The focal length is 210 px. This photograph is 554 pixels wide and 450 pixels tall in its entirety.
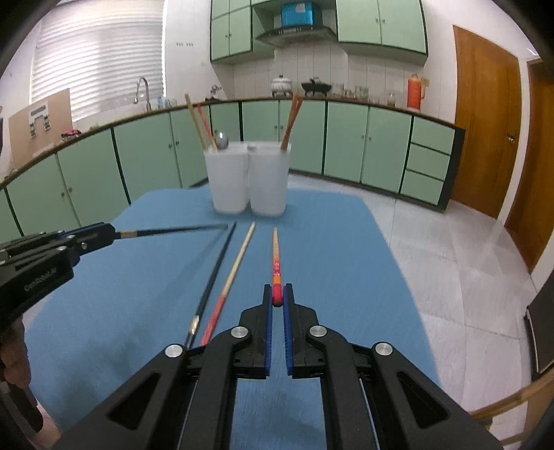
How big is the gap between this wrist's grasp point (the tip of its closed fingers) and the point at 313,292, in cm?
12.8

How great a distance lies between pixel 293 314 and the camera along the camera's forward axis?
8.9 centimetres

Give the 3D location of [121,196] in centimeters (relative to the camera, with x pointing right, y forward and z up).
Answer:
(-111.9, 120.7, 27.8)

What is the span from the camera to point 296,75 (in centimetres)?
194.1

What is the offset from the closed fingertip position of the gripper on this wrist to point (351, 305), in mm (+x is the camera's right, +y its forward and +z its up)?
(84, 97, -45)

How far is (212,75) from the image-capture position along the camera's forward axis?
6.522ft

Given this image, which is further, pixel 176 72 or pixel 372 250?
pixel 176 72

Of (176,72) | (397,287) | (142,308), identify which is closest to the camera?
(142,308)

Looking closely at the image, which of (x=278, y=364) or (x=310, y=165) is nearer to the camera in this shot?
(x=278, y=364)

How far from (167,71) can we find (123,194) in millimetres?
1432

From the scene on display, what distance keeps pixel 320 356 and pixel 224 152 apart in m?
0.339

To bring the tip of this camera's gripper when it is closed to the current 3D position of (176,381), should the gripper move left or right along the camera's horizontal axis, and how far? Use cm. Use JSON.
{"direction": "left", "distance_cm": 3.1}

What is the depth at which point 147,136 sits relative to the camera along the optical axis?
122.1 cm

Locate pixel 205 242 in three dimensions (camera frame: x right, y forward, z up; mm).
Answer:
(-114, 327, -12)

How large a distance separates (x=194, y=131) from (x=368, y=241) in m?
1.768

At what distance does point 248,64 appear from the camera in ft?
6.870

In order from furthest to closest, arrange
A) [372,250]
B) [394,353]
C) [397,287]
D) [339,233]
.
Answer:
[339,233] > [372,250] > [397,287] > [394,353]

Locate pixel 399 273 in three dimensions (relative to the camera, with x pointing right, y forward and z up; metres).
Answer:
(0.174, 0.265, -0.054)

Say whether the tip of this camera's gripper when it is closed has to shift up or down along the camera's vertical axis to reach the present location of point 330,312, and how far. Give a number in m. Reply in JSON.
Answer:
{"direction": "down", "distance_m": 0.049}

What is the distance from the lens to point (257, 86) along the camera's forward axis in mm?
2233

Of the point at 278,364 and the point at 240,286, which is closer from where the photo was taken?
the point at 278,364

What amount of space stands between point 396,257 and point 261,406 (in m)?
1.124

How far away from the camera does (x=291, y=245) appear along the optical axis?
12.62 inches

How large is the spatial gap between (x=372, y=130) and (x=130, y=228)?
175.0 centimetres

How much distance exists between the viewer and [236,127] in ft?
6.645

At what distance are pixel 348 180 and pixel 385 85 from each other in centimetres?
115.0

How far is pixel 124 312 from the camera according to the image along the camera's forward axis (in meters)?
0.207
